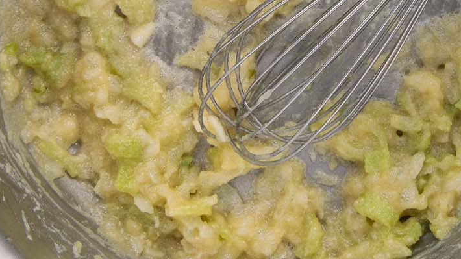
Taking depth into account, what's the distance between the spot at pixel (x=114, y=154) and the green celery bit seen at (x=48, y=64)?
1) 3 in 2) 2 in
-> 2) 2 in
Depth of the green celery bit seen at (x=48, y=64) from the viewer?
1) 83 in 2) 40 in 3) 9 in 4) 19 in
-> 4) 19 in
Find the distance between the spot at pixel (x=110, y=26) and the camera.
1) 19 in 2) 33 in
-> 1) 19 in
